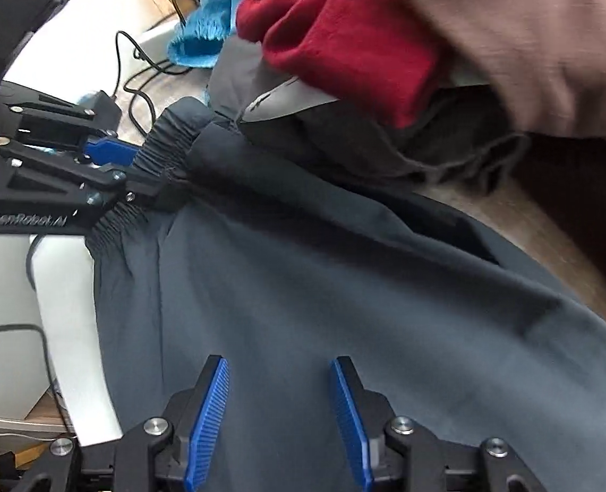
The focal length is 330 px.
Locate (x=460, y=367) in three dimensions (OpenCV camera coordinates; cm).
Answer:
(6.7, 4.9, 12.0)

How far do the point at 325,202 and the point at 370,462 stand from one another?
4.65 inches

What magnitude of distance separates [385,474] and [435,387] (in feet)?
0.236

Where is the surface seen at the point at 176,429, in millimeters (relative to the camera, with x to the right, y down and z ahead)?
(-32, 47, 71)

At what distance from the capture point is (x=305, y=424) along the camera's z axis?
0.437ft

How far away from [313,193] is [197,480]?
132mm

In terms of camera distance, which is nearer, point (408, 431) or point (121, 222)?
point (408, 431)

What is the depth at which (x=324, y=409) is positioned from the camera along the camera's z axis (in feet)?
0.437

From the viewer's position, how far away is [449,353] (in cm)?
12.3

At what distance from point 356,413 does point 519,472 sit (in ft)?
0.160

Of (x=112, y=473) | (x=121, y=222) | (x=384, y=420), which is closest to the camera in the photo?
(x=112, y=473)

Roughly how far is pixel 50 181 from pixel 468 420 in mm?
216

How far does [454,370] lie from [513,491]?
0.073m

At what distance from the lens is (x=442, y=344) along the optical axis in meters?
0.126

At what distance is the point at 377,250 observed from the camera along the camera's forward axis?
5.86 inches

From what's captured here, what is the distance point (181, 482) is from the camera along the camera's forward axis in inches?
2.16

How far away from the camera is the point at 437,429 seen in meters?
0.113

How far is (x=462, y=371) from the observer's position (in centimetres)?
11.9

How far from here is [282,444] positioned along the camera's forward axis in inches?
5.18

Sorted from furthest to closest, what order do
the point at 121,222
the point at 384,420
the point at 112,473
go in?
the point at 121,222 → the point at 384,420 → the point at 112,473

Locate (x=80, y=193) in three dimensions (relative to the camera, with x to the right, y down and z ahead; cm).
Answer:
(-11.0, -2.9, 13.5)

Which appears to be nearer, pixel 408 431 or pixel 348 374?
pixel 408 431
